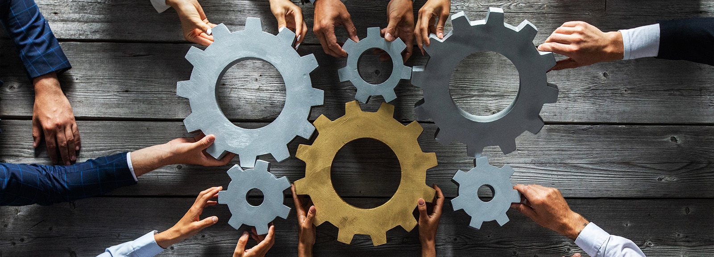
What depth would a depth sensor at the camera report for the gear at [217, 68] (inches)?
=> 37.7 in
Distance of the spot at [671, 183] from the lens (inches)?
=> 43.7 in
If you stretched a string from the gold gear at [378, 132] straight to the gear at [217, 68], how long would it be (inches)?
=> 14.1 in
